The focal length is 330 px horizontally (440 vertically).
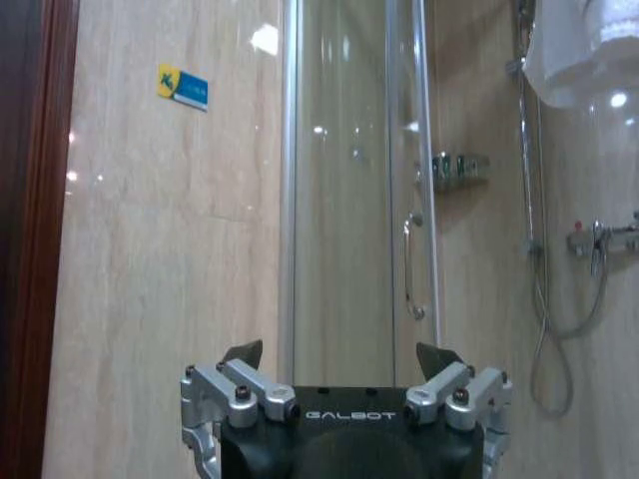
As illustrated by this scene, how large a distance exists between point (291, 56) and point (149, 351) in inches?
29.07

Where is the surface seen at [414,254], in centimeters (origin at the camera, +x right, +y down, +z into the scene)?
(17.9, 1.8, 64.0)

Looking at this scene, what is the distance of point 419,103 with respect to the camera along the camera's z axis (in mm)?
674

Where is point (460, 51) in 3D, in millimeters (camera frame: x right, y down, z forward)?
(628, -661, 1481)

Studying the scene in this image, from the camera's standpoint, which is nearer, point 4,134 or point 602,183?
point 4,134

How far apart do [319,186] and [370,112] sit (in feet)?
0.91

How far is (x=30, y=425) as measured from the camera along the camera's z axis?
0.59 meters

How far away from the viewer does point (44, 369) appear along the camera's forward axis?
609 mm

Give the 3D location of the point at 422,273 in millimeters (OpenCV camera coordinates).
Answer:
(193, 46, 633)

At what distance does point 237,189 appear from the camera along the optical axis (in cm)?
88.9

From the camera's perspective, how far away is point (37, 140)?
0.64 m

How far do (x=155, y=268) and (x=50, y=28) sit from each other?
0.42 metres

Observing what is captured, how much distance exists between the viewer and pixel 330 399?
14.0 cm

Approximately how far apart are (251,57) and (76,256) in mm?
595

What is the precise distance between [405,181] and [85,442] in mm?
769

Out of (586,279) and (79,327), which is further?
(586,279)

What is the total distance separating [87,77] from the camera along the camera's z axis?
70.3 cm

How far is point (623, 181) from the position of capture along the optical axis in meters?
1.04

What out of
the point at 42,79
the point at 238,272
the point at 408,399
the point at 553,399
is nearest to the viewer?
the point at 408,399

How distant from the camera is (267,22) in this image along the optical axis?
0.98 metres

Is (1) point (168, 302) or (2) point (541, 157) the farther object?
(2) point (541, 157)

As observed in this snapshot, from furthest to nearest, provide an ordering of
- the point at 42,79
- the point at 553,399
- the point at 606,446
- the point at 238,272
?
1. the point at 553,399
2. the point at 606,446
3. the point at 238,272
4. the point at 42,79

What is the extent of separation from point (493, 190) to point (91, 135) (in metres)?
1.37
